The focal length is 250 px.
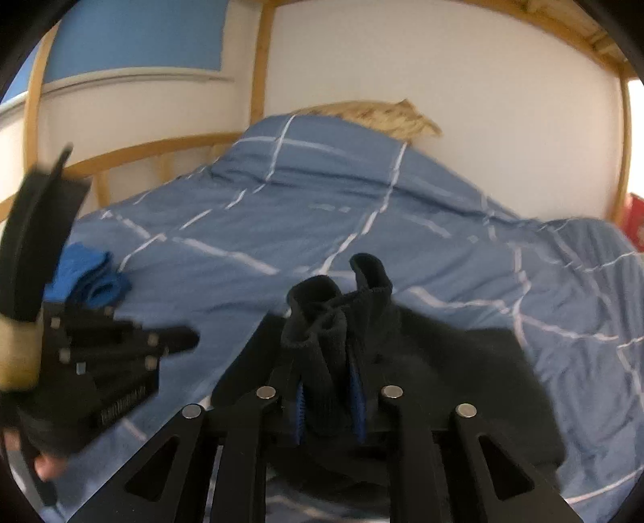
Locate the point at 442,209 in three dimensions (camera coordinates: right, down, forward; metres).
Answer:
(0.325, -0.189, 0.621)

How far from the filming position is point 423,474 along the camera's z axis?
0.129ft

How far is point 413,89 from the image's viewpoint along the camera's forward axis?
2.496 ft

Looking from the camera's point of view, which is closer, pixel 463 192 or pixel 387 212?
pixel 387 212

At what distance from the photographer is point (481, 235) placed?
0.545 meters

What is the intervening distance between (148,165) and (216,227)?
0.655 meters

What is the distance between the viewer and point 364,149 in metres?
0.614

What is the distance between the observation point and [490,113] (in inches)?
26.31

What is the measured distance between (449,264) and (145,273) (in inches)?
18.22

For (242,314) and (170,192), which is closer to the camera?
(242,314)

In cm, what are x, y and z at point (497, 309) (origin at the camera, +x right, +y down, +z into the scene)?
(24.0, 4.4, 28.6)

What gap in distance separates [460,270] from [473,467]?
0.346 m

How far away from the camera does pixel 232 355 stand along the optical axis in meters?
0.225

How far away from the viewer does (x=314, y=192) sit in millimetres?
604

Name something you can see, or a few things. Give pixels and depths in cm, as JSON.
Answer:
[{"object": "bed", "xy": [402, 225], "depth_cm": 47.1}, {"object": "pants", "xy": [442, 362], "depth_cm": 15.0}]

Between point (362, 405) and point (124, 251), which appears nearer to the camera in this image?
point (362, 405)

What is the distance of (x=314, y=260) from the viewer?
1.115ft

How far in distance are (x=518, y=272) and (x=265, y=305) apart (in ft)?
1.356
